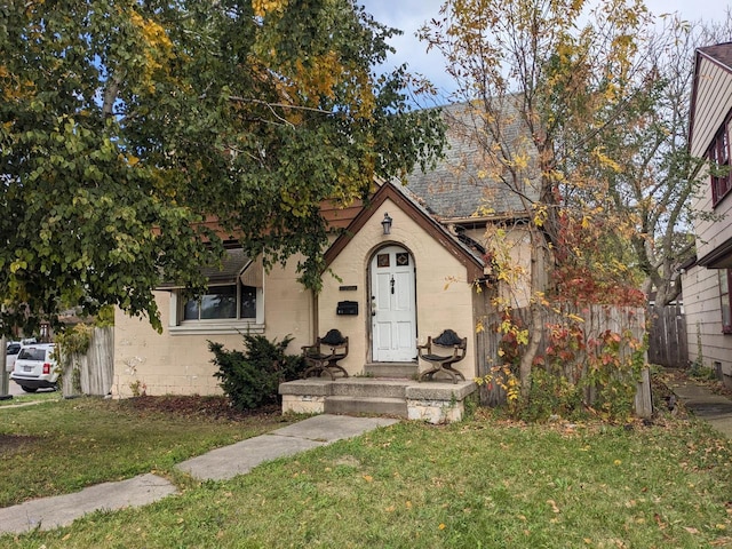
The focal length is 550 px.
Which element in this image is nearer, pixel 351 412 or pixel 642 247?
pixel 351 412

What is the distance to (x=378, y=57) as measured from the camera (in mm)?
8688

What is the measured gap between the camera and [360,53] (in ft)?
27.6

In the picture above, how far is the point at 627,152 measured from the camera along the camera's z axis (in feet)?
41.3

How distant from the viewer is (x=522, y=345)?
8758mm

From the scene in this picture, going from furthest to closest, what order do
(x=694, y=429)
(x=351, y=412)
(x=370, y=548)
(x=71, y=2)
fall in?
(x=351, y=412)
(x=694, y=429)
(x=71, y=2)
(x=370, y=548)

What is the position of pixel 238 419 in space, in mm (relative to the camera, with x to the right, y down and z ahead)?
(-2203, 2499, 9430)

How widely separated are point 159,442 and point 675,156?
43.8 ft

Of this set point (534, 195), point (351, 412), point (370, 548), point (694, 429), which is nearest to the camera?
point (370, 548)

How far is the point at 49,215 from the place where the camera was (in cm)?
555

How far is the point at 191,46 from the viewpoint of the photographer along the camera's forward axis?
752 cm

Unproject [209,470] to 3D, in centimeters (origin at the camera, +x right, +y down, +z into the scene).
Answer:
(-164, 206, 574)

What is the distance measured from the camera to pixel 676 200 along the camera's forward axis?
50.1 feet

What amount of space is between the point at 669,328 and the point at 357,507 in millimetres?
16069

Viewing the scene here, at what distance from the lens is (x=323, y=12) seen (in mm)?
6715

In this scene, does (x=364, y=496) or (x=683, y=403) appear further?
(x=683, y=403)

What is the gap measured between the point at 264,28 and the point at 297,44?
19.4 inches

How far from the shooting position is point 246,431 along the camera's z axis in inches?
313

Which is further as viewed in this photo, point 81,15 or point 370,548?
point 81,15

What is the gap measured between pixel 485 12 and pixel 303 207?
14.1 feet

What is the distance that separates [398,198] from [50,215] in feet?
18.4

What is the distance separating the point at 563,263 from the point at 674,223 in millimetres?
7927

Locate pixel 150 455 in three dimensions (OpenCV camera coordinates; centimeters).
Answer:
(-258, 217, 654)
